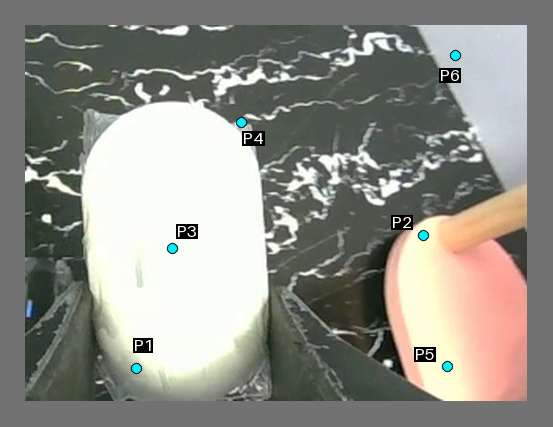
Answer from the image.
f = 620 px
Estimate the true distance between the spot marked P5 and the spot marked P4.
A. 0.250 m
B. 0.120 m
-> A
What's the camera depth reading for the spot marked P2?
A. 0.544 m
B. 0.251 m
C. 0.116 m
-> A
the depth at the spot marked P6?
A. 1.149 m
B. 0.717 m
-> B
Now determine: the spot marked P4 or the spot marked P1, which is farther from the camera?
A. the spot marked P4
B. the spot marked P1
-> A
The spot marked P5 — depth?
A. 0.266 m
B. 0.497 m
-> B
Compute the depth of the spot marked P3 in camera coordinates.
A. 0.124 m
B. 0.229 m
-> A
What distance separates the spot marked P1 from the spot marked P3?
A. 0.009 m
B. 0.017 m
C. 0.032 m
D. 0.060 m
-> C
